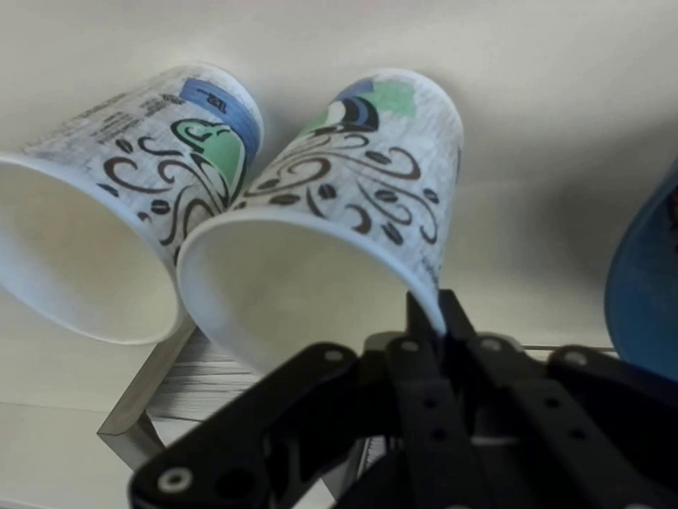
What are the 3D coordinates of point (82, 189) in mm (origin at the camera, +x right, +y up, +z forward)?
(-79, 20, 158)

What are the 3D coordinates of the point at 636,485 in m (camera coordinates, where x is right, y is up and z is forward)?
(0.043, -0.033, 0.074)

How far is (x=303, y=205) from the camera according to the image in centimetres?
14.2

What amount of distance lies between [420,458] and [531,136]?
0.184m

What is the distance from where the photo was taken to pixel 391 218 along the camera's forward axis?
0.147 m

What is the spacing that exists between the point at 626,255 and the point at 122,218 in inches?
6.67

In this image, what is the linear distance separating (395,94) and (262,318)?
0.102 meters

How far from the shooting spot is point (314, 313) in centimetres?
19.8

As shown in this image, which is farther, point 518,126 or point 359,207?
point 518,126

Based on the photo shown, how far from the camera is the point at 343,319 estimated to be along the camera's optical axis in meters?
0.197

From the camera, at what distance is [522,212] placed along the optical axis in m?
0.256

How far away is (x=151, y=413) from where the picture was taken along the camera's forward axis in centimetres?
31.6

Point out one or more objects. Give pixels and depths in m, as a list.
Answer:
- blue bowl (651, 319): 0.231 m
- white paper cup (369, 166): 0.161 m

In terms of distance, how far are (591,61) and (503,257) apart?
4.26 inches

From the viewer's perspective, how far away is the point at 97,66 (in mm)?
266

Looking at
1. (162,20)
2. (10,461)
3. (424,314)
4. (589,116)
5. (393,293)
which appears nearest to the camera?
(424,314)

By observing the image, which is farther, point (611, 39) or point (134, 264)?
point (134, 264)

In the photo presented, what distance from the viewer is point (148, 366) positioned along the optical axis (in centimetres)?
33.5
